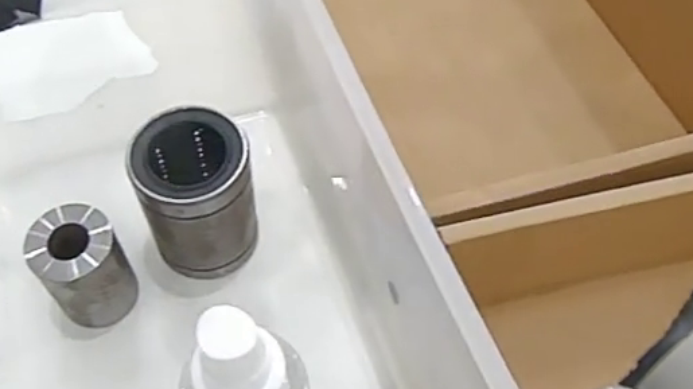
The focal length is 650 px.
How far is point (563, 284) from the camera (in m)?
0.307
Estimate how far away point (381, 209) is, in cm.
24.6
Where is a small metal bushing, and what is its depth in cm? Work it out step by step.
Pixel: (71, 251)
Opposite edges: (44, 213), (125, 315)
Size in the image = √((125 − 44)² + (315 − 213)²) = 130 px
Real size ≈ 6.0 cm
Depth = focal length × real size / size in the image = 650 × 6.0 / 130 = 30.0 cm
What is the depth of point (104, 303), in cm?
29.2
